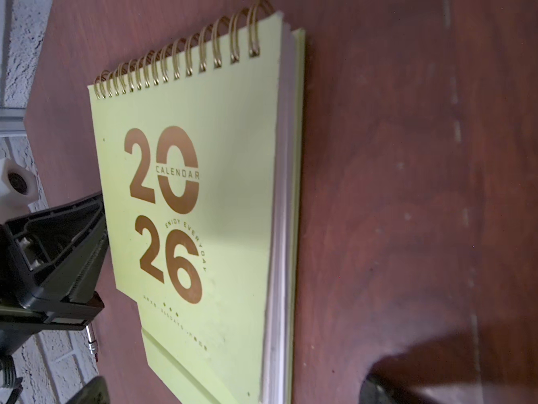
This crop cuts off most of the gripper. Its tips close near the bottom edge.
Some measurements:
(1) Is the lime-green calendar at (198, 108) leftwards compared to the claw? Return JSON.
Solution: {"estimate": true}
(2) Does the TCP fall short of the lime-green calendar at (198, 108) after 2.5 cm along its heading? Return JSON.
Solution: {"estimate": true}
